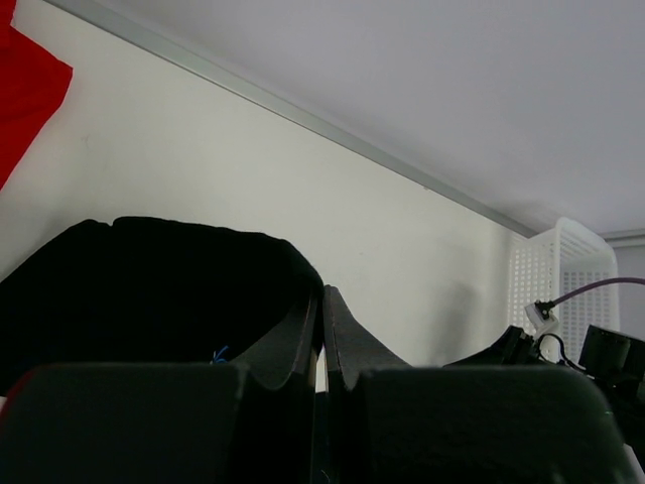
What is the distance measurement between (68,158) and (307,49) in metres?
0.261

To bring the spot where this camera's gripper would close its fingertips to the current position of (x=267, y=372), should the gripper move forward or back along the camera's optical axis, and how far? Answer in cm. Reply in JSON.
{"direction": "back", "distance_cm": 7.7}

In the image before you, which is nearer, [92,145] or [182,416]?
[182,416]

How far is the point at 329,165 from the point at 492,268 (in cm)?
38.3

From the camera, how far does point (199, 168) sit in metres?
0.429

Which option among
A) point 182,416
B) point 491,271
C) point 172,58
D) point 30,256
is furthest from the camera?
point 491,271

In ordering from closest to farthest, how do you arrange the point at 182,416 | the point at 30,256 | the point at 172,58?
the point at 182,416 < the point at 30,256 < the point at 172,58

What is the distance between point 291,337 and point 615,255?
0.947m

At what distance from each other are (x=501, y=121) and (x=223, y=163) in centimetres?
34.6

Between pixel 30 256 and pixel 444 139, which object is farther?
pixel 444 139

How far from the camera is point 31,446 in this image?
30 millimetres

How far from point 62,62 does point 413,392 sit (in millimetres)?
438

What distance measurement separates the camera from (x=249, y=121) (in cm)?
47.1

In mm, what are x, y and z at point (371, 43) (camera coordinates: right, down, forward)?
(47, -207, 398)

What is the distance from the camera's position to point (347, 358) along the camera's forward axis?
81 mm

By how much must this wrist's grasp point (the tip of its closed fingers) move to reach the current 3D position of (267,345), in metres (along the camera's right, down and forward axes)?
(-0.011, 0.005, -0.060)

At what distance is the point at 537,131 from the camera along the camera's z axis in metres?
0.502

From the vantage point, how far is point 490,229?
0.733m

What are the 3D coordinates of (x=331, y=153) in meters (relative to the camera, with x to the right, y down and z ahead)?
(0.008, -0.128, 0.536)

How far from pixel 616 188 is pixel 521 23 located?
40.9cm

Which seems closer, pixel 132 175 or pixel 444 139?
pixel 132 175

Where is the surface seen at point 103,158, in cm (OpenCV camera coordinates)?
(-21.3, -8.6, 37.5)

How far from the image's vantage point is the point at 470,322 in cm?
66.4

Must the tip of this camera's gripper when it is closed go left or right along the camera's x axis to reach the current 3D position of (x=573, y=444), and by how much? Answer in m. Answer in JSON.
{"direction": "right", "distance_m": 0.021}

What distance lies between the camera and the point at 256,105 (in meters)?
0.481

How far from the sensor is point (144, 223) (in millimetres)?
385

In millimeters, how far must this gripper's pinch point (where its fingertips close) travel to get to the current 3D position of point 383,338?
424
